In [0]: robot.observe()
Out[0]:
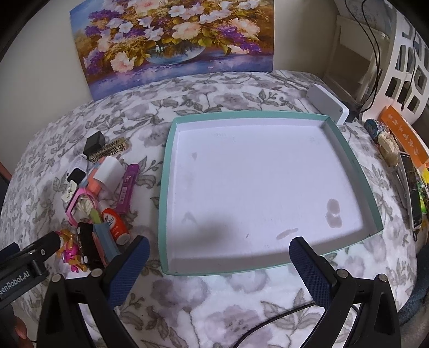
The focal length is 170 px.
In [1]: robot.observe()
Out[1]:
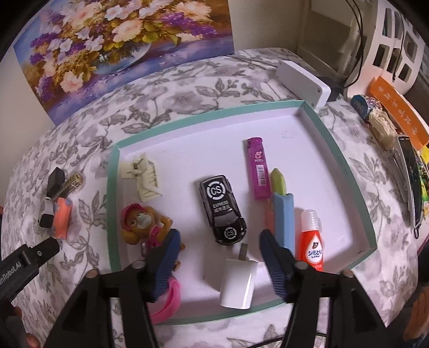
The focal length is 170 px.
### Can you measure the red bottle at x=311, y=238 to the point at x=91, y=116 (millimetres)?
467 mm.

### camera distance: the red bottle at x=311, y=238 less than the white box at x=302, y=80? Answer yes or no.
Yes.

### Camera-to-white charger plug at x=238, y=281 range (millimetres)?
108 mm.

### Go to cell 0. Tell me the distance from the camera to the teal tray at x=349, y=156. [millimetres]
210 mm.

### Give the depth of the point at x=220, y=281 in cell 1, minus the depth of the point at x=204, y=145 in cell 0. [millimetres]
-112 mm.

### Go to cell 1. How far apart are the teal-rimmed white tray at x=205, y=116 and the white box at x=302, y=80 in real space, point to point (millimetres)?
182 mm.

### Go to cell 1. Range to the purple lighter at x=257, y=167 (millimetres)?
183 mm.

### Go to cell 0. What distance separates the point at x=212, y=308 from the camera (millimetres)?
135 mm.

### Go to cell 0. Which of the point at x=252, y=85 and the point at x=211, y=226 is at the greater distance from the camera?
The point at x=252, y=85.

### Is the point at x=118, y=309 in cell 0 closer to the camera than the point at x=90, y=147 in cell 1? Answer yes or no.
Yes.

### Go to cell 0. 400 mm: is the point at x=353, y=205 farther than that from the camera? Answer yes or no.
No.

